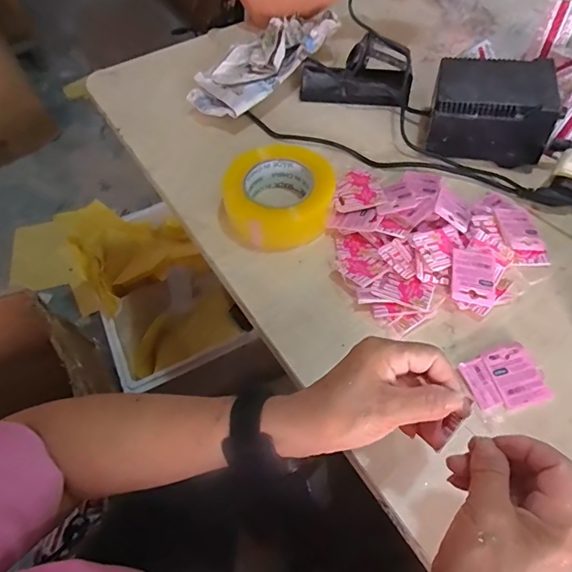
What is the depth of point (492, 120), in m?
0.534
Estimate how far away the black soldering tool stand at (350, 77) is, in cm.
64.7
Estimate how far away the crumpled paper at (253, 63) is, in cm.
67.9
